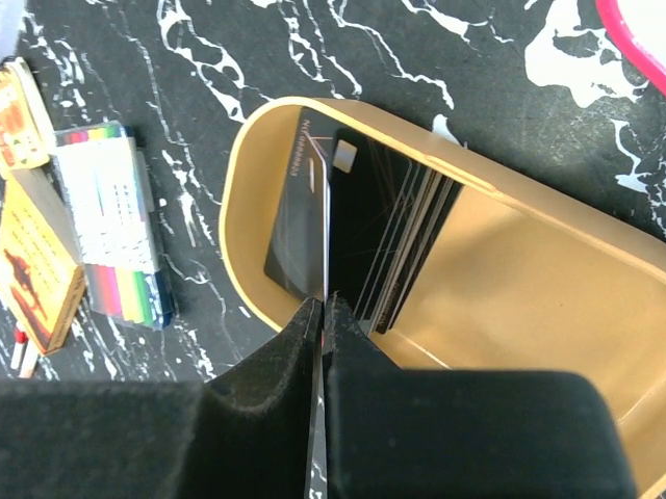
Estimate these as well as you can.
I'd like to know which is nearer the camera: the spot at pixel <315, 41> or the spot at pixel <80, 359>.
the spot at pixel <315, 41>

The spot at pixel <370, 106> or the spot at pixel <664, 43>, which one's closer?
the spot at pixel <664, 43>

Given 23 cm, is the spot at pixel <114, 205> nearer the camera than that? Yes or no?
no

Tell me if the spot at pixel <339, 132> is nearer to the camera than 30 cm. Yes or no?
yes

